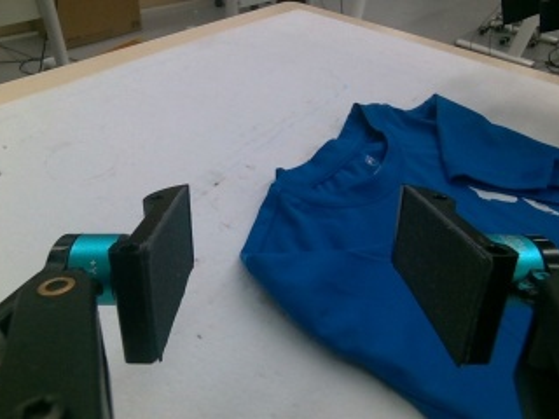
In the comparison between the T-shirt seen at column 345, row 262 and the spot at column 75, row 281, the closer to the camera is the spot at column 75, row 281.
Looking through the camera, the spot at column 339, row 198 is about 26 cm away.
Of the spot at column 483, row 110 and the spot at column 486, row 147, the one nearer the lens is the spot at column 486, row 147.
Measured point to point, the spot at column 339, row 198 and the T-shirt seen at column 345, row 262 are 6 cm apart.
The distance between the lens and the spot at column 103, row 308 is 19 cm.
